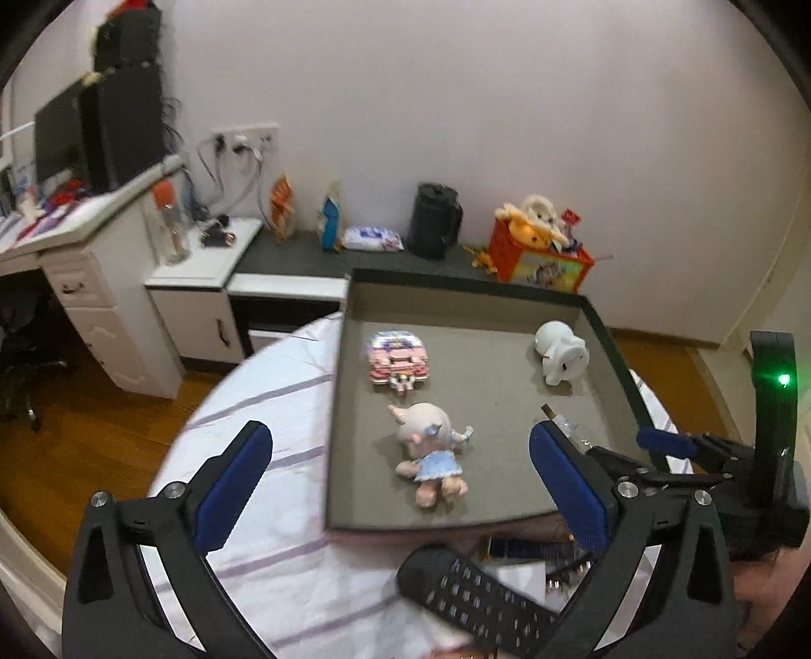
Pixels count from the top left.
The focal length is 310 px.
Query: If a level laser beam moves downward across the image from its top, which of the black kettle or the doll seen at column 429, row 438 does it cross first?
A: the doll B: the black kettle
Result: B
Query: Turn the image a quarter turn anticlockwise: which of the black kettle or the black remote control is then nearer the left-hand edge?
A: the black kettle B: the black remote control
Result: A
